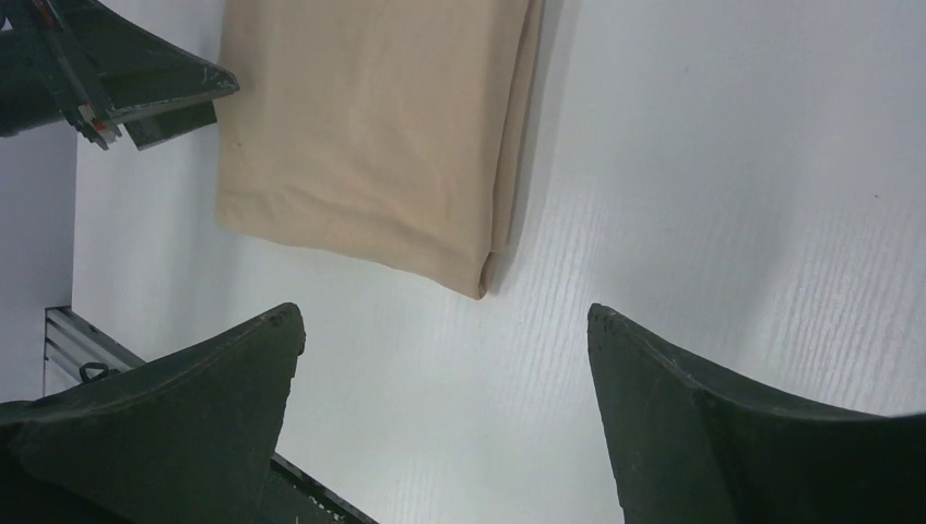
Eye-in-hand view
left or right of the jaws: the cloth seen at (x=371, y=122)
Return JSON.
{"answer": "left"}
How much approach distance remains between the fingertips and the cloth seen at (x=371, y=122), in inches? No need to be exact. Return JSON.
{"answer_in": 7}
